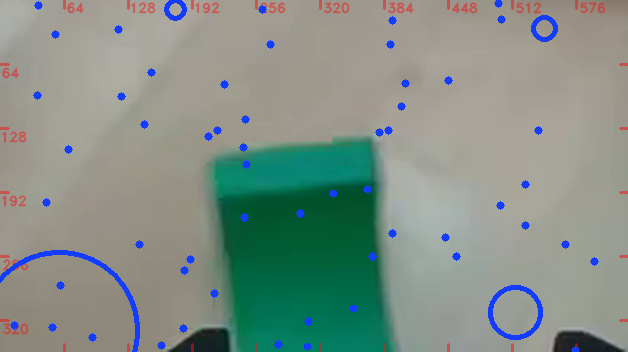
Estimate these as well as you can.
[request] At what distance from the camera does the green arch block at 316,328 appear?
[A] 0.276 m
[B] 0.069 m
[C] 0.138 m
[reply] [C]
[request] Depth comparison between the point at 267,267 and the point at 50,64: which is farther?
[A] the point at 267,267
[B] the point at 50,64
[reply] [B]
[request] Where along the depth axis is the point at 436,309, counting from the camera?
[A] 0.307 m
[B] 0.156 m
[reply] [B]
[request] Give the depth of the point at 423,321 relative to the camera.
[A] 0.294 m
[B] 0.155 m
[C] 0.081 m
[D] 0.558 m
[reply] [B]
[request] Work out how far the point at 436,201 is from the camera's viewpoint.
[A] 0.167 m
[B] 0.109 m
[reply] [A]
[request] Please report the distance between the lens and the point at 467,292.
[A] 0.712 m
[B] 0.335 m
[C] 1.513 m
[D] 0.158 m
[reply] [D]
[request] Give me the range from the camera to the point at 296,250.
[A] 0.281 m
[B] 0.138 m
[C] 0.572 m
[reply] [B]
